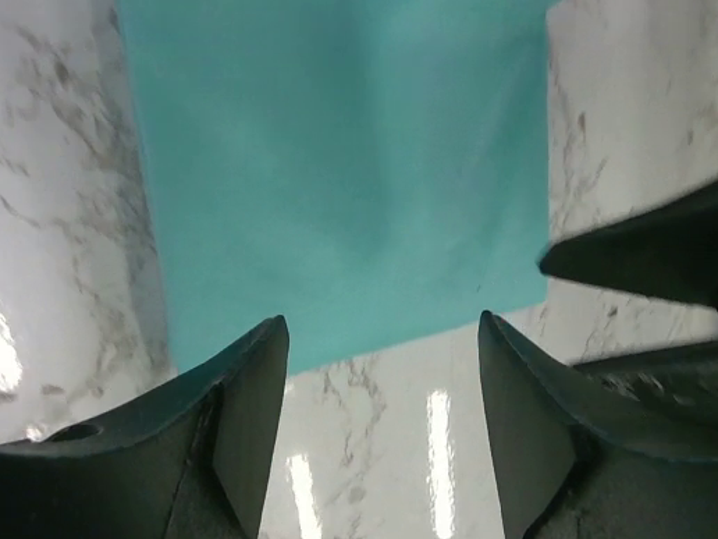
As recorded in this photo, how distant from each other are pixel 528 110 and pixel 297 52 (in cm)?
15.0

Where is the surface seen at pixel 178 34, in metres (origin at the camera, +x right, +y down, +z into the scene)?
(-0.073, -0.095, 0.221)

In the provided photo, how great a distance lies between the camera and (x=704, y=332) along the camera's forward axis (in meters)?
0.515

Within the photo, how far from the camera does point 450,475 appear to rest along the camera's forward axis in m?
0.395

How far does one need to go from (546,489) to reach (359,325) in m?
0.213

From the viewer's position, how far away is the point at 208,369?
104mm

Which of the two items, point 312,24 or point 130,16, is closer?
point 130,16

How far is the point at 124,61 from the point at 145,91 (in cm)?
1.4

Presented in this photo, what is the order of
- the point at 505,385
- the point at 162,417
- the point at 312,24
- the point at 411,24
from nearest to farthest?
the point at 162,417
the point at 505,385
the point at 312,24
the point at 411,24

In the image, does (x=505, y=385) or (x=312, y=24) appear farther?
(x=312, y=24)

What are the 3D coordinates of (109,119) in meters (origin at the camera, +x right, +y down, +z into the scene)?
(-0.102, -0.062, 0.226)

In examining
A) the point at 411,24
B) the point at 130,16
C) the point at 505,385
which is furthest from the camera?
the point at 411,24

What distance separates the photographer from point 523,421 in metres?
0.098

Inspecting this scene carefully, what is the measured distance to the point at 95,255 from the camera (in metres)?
0.240

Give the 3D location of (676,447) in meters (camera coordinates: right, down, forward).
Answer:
(0.036, 0.020, 0.061)

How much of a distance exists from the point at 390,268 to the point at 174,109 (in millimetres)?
131

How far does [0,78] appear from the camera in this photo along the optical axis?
0.206 meters

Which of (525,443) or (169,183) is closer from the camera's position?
(525,443)

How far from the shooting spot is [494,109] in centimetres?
30.3

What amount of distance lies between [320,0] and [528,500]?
0.224 m

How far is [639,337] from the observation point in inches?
18.15

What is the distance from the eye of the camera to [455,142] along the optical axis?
0.967ft

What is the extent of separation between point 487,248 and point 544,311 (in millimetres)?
94
